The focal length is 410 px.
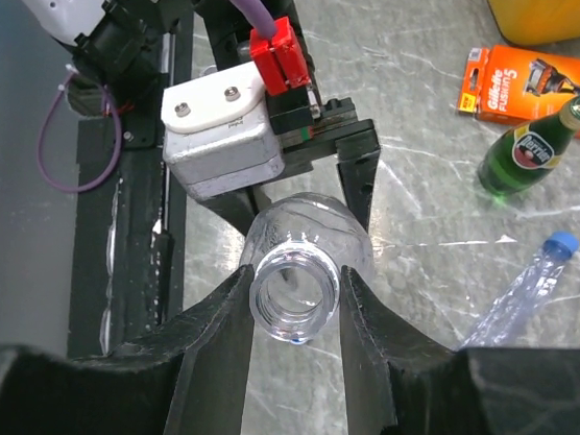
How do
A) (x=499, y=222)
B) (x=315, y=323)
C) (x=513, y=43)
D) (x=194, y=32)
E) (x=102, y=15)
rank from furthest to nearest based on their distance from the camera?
(x=194, y=32) → (x=513, y=43) → (x=499, y=222) → (x=102, y=15) → (x=315, y=323)

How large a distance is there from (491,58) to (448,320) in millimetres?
354

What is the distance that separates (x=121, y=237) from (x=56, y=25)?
0.256 meters

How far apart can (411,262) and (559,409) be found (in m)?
0.505

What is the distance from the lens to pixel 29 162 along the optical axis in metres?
0.600

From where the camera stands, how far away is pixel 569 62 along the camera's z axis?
0.527 metres

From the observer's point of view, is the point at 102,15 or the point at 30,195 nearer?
the point at 102,15

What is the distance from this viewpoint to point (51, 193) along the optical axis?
0.585m

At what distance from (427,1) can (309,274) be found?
59.5 centimetres

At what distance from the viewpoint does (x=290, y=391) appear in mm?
495

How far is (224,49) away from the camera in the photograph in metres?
0.242

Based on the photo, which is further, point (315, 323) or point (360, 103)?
point (360, 103)

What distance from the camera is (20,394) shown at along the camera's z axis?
37 millimetres

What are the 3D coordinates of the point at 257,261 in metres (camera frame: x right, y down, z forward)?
(-0.012, 0.017, 0.156)

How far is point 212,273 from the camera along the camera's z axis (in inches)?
21.20

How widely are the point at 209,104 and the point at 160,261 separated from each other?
0.428m

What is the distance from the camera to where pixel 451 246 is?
51.4 cm

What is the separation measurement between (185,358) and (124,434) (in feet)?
0.057

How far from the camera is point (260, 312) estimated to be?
146 millimetres

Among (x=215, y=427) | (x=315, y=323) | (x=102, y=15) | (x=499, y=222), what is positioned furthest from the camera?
(x=499, y=222)

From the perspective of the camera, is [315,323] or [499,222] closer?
[315,323]

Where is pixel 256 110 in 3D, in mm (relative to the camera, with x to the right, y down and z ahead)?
(-12, -40, 154)

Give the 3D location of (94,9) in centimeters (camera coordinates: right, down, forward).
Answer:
(-21.1, -22.4, 45.4)
